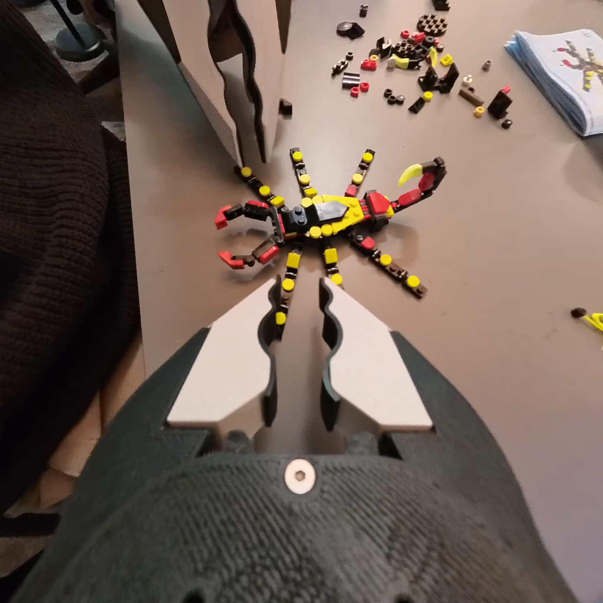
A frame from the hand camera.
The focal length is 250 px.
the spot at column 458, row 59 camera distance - 25.8 centimeters
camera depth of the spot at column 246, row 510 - 4.5 centimeters
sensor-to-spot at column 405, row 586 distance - 3.8 centimeters
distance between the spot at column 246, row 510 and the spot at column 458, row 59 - 39.4 centimeters
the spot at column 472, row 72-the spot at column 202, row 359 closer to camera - the spot at column 202, row 359
